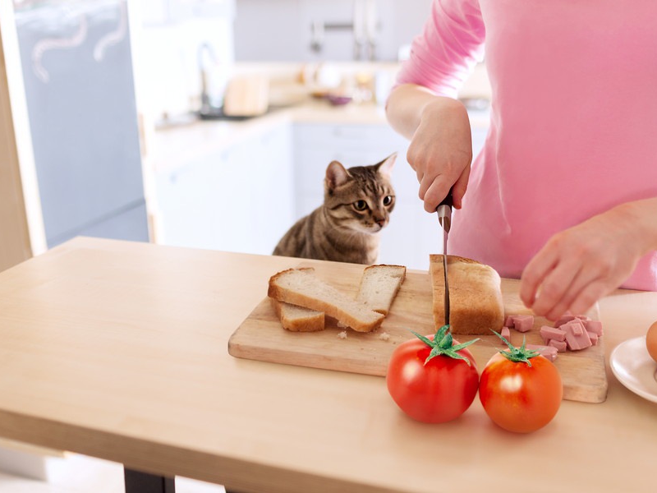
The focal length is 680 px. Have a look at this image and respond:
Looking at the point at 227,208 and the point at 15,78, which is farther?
the point at 227,208

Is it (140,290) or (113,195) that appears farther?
(113,195)

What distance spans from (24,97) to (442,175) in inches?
57.0

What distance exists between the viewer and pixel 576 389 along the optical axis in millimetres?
802

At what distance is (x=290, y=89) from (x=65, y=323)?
3600 millimetres

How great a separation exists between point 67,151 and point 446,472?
1809 millimetres

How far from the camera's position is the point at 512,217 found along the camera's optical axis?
1.19 m

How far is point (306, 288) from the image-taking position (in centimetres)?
100

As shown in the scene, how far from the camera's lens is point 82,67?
2.14 metres

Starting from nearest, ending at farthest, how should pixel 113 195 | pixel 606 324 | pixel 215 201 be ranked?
pixel 606 324 < pixel 113 195 < pixel 215 201

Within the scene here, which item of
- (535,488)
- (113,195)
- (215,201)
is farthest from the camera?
(215,201)

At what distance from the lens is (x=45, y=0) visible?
1.99m

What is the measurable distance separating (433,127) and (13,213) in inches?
58.3

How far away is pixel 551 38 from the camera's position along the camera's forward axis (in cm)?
107

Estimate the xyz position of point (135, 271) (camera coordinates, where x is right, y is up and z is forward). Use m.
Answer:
(-0.34, -0.04, 1.20)

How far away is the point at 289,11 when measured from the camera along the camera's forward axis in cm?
465

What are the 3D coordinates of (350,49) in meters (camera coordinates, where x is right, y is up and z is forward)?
(0.15, 1.33, 4.62)

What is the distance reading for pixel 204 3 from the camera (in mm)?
3529

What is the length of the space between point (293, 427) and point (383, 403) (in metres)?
0.12

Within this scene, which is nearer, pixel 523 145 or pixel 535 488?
pixel 535 488

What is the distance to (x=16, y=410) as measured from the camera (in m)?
0.79

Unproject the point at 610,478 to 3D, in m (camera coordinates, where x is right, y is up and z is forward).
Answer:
(0.27, -0.23, 0.67)

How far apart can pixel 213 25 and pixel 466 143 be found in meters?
3.27
